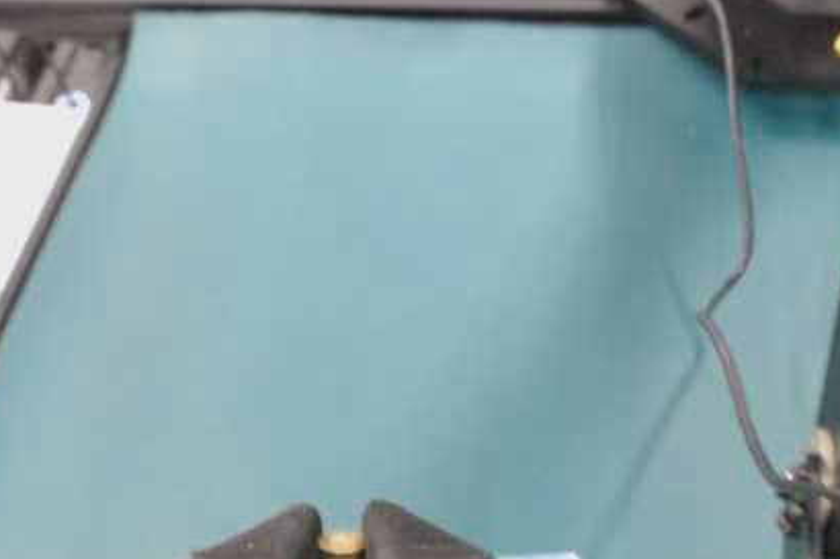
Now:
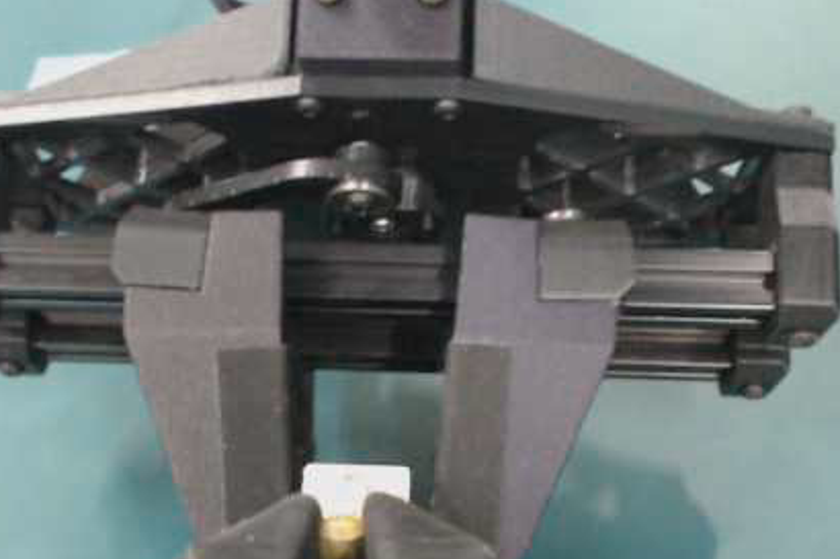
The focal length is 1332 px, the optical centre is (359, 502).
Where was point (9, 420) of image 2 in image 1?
out of view
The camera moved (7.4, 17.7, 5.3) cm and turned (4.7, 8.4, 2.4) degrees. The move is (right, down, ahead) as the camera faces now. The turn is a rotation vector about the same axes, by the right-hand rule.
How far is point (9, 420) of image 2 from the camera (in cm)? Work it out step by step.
In image 1: out of view, so can't triangulate
Estimated depth ≈ 28.1 cm
